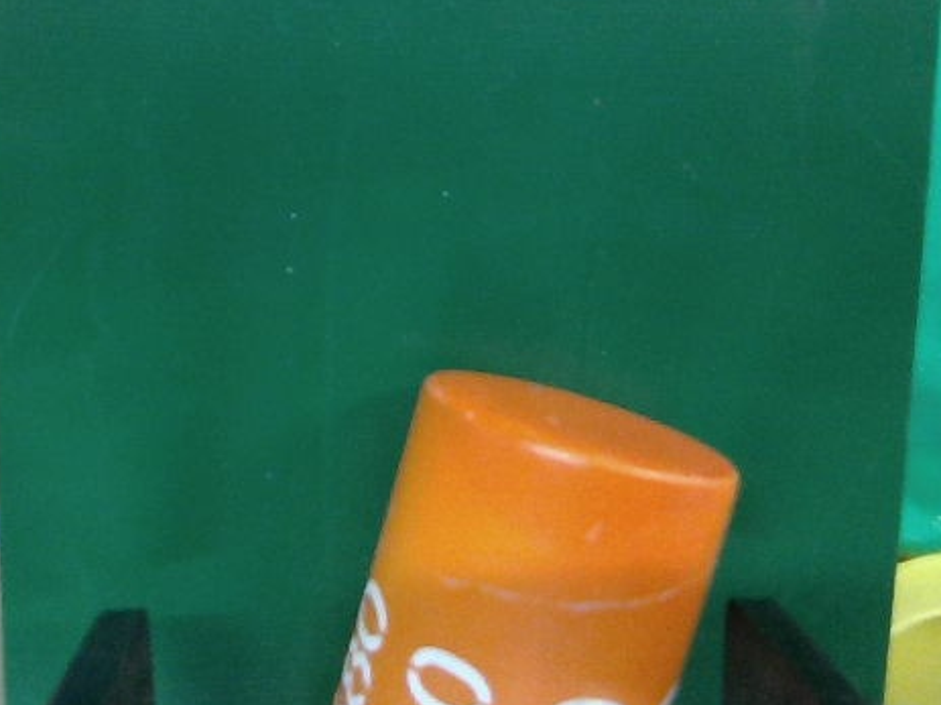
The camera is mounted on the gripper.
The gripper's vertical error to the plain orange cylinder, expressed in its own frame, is 0.032 m up.
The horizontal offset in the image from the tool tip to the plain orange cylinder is 0.013 m to the right.
